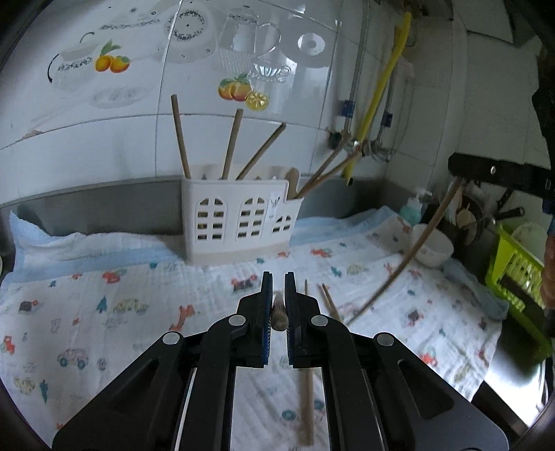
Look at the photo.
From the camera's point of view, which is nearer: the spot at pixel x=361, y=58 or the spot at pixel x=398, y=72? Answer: the spot at pixel x=361, y=58
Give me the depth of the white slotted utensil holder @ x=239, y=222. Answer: 30.9 centimeters
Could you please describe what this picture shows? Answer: A black robotic gripper reaches over a kitchen counter covered with a patterned cloth, where a white slotted container holds several wooden sticks or utensils in front of a tiled wall decorated with fruit and kitchenware designs.
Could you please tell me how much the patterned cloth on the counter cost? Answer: Sorry, the photo can't show its price.
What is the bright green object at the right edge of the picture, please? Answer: It appears to be a green plastic basket or rack with openings in its sides.
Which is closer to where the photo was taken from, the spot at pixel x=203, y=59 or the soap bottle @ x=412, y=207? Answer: the spot at pixel x=203, y=59
